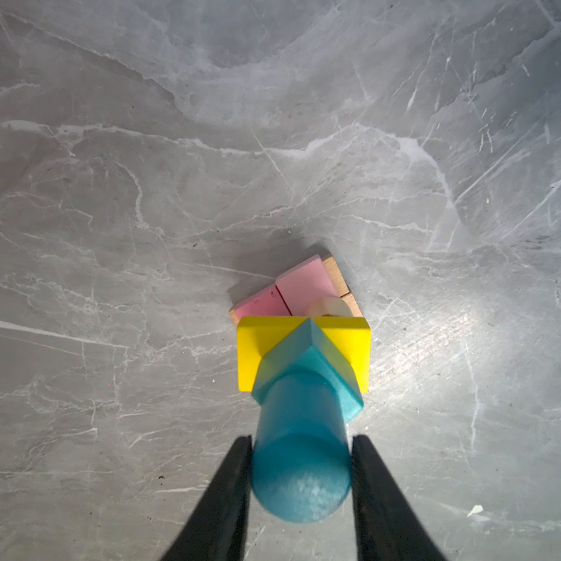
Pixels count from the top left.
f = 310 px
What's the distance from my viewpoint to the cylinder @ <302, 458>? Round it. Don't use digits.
eight centimetres

